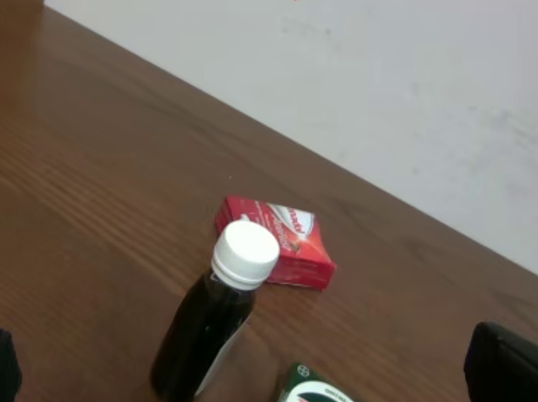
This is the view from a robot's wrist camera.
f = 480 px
Which of the two, the dark bottle or the red box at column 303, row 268, is closer to the fingers of the gripper?
the dark bottle
How far does the hand have to reach forward to get level with the white cap at column 245, row 255? Answer in cm. Round it. Write numbers in words.
eleven centimetres
